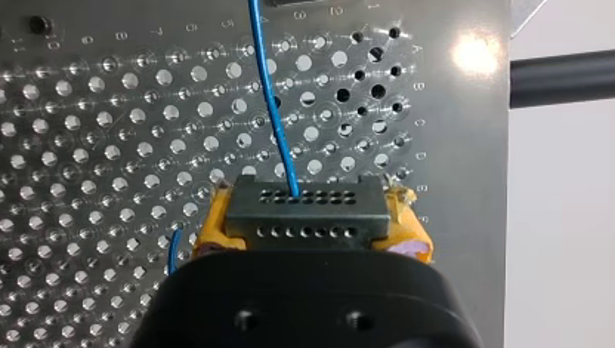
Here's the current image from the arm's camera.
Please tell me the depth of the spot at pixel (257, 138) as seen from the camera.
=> 280 mm
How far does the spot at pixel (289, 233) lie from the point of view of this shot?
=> 116 mm
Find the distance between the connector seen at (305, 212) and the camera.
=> 115 mm
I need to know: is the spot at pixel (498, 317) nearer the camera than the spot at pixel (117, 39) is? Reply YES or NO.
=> NO
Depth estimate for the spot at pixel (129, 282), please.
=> 312 mm
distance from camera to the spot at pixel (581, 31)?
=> 284 mm
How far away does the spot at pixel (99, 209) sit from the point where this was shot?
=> 291 mm
